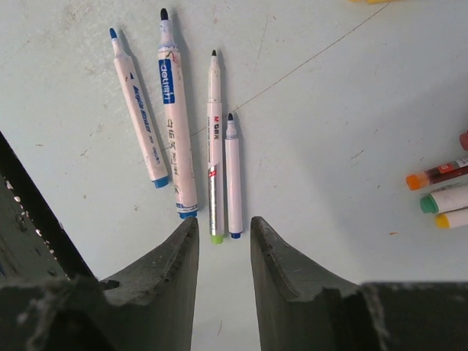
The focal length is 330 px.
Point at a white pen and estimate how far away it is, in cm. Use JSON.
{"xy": [124, 65], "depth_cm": 21.9}
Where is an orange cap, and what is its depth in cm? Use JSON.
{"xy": [416, 179], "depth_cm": 20.2}
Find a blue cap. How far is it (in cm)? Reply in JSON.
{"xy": [160, 183], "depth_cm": 23.6}
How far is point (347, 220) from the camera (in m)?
0.22
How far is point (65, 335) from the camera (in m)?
0.04
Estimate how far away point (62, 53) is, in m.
0.24
